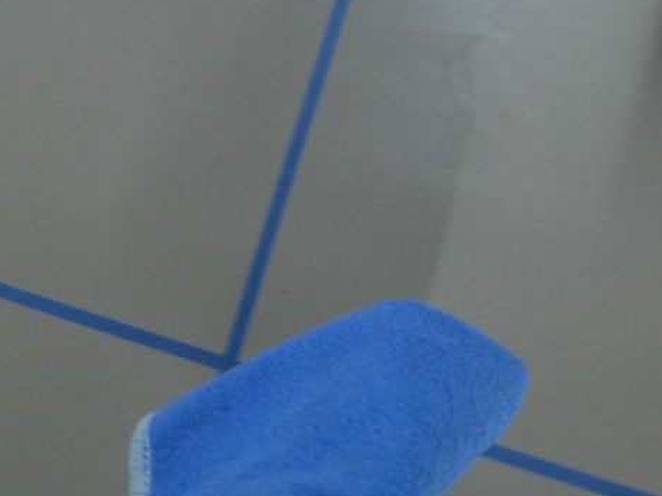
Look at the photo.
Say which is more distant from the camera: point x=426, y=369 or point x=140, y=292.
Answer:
point x=140, y=292
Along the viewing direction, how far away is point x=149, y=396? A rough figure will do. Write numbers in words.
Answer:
forty-four centimetres
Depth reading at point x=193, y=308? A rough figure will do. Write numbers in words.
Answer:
forty-five centimetres
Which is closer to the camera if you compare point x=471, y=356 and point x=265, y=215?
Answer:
point x=471, y=356
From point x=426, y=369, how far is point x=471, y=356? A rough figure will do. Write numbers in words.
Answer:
two centimetres
